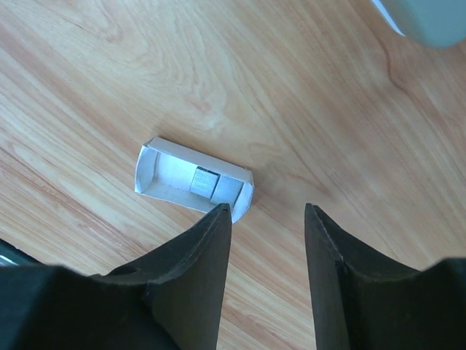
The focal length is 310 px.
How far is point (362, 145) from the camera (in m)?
0.161
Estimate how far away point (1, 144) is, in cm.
17.0
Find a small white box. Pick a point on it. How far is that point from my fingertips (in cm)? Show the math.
Where the fingertips would meet: at (255, 211), depth: about 14.9 cm
Small white box: at (186, 178), depth: about 17.1 cm
Forward = object depth - fingertip depth = 17.1 - 14.9 = 2.2 cm
Right of the fingertips: about -3.9 cm
Down from the fingertips: about -1.5 cm
Total distance = sqrt(forward^2 + right^2 + down^2) = sqrt(2.2^2 + (-3.9)^2 + (-1.5)^2) = 4.7 cm
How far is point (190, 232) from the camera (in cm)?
10.4
